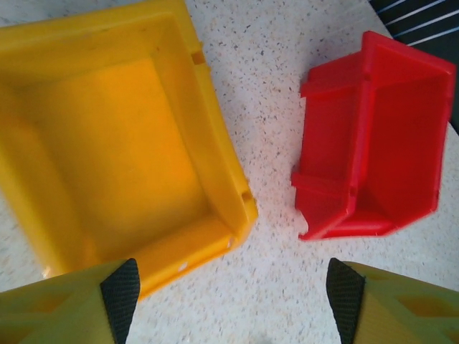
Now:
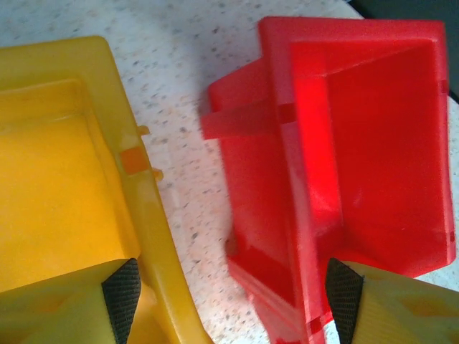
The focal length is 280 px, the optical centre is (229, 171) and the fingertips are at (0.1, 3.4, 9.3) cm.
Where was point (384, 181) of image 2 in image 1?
[398, 161]
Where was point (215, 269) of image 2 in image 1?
[283, 180]
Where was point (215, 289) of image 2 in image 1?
[279, 193]
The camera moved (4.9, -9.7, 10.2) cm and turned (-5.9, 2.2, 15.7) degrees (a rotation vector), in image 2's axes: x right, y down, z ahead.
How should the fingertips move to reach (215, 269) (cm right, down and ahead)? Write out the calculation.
Match in image 1: (283, 180)
Lens distortion: small
Without the rotation = (283, 180) rotated by (5.9, -2.2, -15.7) degrees = (269, 138)
Shift in y = 138 − 269 = -131 px
Pixels from centre = 138 − 171 = -33 px
Depth = (focal length × move down − pixels from centre × move ahead) ÷ shift = (280 × (-9.7) − (-33) × 10.2) ÷ (-131) = (-2716 − (-336.6)) ÷ (-131) = -2379.4 ÷ (-131) = 18.2 cm
Right of the camera = (x − centre x) × depth ÷ focal length = (215 − 229) × 18.2 ÷ 280 = -0.9 cm
Down from the camera = (y − centre y) × depth ÷ focal length = (269 − 171) × 18.2 ÷ 280 = 6.4 cm
From the fingertips = (right, down, depth) − fingertips = (-0.9, 6.4, 18.2) − (0.1, 3.4, 9.3) = (-1.0, 3.0, 8.9) cm
If I closed now, would that point be between the fingertips? no
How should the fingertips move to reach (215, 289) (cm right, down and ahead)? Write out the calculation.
Match in image 1: (279, 193)
Lens distortion: small
Without the rotation = (279, 193) rotated by (5.9, -2.2, -15.7) degrees = (268, 152)
Shift in y = 152 − 289 = -137 px
Pixels from centre = 152 − 171 = -19 px
Depth = (focal length × move down − pixels from centre × move ahead) ÷ shift = (280 × (-9.7) − (-19) × 10.2) ÷ (-137) = (-2716 − (-193.8)) ÷ (-137) = -2522.2 ÷ (-137) = 18.4 cm
Right of the camera = (x − centre x) × depth ÷ focal length = (215 − 229) × 18.4 ÷ 280 = -0.9 cm
Down from the camera = (y − centre y) × depth ÷ focal length = (289 − 171) × 18.4 ÷ 280 = 7.8 cm
From the fingertips = (right, down, depth) − fingertips = (-0.9, 7.8, 18.4) − (0.1, 3.4, 9.3) = (-1.0, 4.4, 9.1) cm
If I closed now, would that point be between the fingertips? no
